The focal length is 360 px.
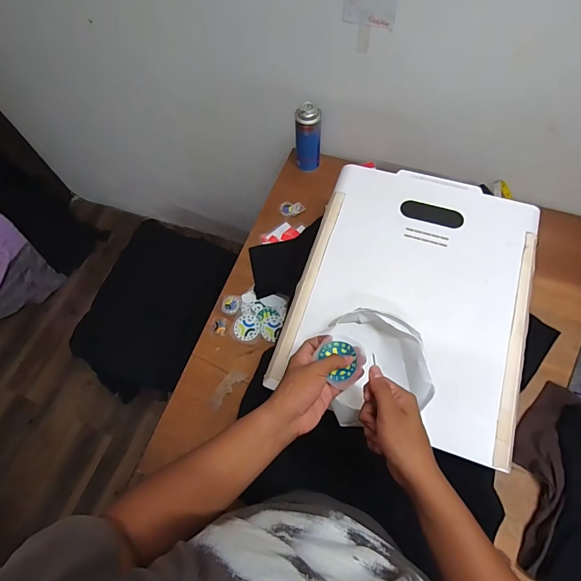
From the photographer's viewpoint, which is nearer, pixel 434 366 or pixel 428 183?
pixel 434 366

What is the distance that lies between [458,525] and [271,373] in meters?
0.343

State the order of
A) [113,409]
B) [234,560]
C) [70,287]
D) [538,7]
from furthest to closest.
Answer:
[70,287] > [113,409] > [538,7] > [234,560]

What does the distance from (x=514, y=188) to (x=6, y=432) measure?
79.76 inches

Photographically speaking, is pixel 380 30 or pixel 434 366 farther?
pixel 380 30

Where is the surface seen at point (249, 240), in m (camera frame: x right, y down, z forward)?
(-0.106, -0.130, 0.935)

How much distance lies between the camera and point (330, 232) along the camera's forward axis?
0.715 m

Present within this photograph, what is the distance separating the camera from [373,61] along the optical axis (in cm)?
79.9

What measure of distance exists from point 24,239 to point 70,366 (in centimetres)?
70.6

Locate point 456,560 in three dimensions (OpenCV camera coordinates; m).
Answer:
(0.175, 0.283, 0.379)

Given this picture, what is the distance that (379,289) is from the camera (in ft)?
2.228

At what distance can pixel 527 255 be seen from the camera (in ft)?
2.206

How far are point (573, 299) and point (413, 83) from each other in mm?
602

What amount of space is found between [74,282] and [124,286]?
887mm

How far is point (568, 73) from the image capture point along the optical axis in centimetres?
70.6

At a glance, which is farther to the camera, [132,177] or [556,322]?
[132,177]

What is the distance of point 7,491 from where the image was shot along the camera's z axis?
4.434 feet

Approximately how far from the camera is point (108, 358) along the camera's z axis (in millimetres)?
1092

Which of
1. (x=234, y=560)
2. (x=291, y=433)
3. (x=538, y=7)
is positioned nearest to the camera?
(x=234, y=560)

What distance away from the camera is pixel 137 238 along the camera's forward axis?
45.13 inches

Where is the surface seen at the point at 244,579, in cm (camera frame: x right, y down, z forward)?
(-3.2, 20.2, 25.3)

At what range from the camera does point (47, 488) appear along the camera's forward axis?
4.572 ft

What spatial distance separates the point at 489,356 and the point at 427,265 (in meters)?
0.190
